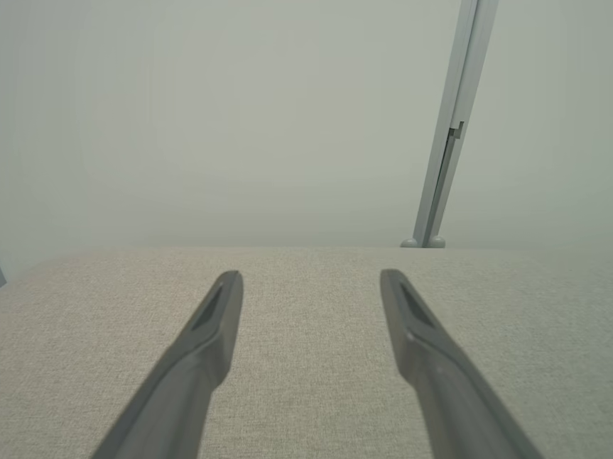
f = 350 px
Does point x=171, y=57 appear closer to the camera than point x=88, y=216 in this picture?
yes
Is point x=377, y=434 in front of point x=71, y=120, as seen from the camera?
yes
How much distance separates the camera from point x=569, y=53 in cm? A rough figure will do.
approximately 67 cm
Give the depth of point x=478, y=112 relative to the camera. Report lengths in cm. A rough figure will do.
approximately 71 cm
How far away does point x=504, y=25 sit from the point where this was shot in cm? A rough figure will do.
approximately 65 cm
